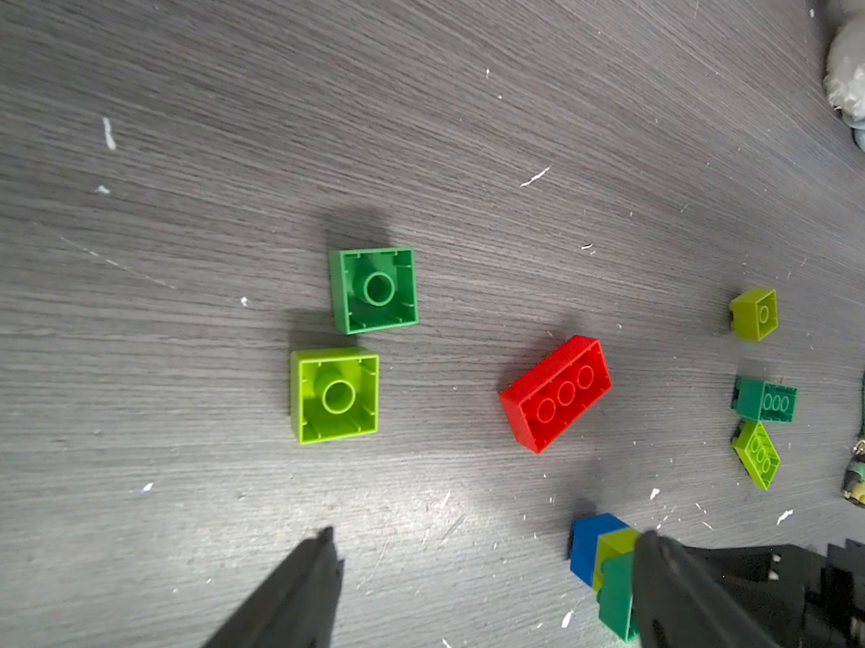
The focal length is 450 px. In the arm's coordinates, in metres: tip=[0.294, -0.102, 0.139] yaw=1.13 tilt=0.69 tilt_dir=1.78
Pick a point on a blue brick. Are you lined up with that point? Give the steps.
Blue brick: at (595, 525)
Where the gripper would land, going straight down: (339, 431)
Error right in the image ~ 0.163 m
Error up in the image ~ -0.091 m
Image right, in the arm's axes = (cos(yaw), sin(yaw)) = (cos(1.13), sin(1.13)) = (0.427, 0.904)
Image up, in the arm's axes = (-sin(yaw), cos(yaw)) = (-0.904, 0.427)
Move = error right * image right + error up * image up = 0.163 * (0.427, 0.904) + (-0.091) * (-0.904, 0.427) = (0.152, 0.108) m
Goal = tip + move = (0.294, -0.102) + (0.152, 0.108) = (0.446, 0.006) m
Length of the move = sqrt(0.152**2 + 0.108**2) = 0.186 m
Lined up (within 0.02 m)? 0.186 >= 0.02, so no
